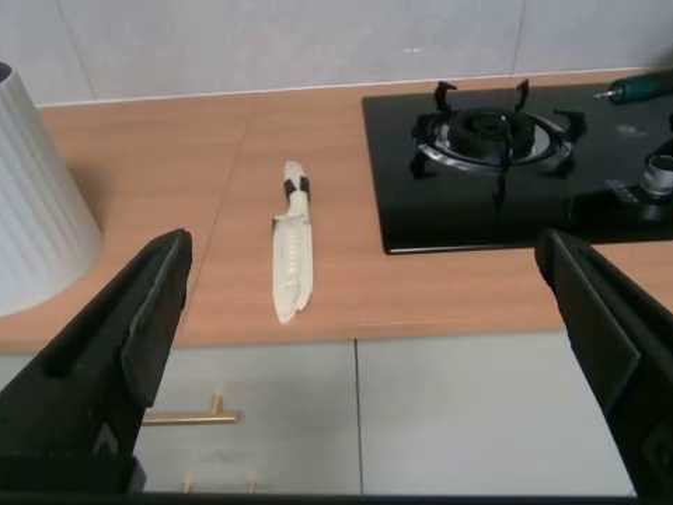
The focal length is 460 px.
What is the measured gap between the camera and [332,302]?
0.413 metres

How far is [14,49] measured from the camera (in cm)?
80.1

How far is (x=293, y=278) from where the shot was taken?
1.368ft

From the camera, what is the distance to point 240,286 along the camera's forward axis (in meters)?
0.424

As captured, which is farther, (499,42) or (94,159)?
(499,42)

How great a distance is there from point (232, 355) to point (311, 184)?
0.219 m

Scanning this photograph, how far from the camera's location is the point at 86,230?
47.0 centimetres

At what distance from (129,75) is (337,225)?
23.68 inches

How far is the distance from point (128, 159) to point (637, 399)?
64.1 cm

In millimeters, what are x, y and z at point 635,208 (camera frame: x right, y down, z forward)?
(324, -48, 495)

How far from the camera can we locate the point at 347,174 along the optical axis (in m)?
0.555

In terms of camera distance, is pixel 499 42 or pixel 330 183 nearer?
pixel 330 183

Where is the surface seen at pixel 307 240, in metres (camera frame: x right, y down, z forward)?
(-0.030, -0.012, 0.457)

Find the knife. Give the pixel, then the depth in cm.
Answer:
(293, 253), 43.8 cm

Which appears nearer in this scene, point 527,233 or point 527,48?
point 527,233

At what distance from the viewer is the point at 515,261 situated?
439 mm

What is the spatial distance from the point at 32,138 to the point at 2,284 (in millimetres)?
136

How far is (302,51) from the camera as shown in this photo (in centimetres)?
82.2
